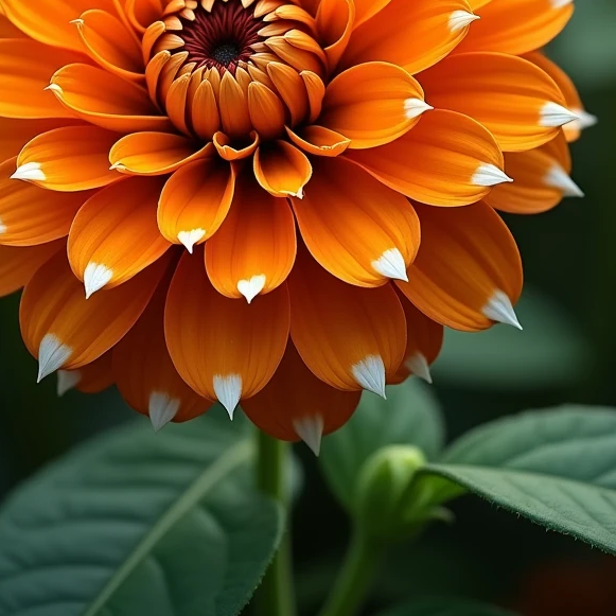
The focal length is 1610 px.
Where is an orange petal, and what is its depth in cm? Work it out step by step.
Position in the image: (223, 335)
Edges: (174, 276), (264, 385)
Apparent size = √((264 − 174)² + (385 − 276)²) = 141 px
True size ≈ 2.2 cm
Depth = focal length × true size / apparent size = 1610 × 2.2 / 141 = 25.1 cm
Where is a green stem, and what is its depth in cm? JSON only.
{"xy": [350, 583], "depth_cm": 29.6}
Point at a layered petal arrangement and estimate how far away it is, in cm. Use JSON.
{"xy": [249, 100], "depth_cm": 25.9}
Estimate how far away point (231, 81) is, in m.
0.258
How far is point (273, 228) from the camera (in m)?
0.251
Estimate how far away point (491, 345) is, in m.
0.359
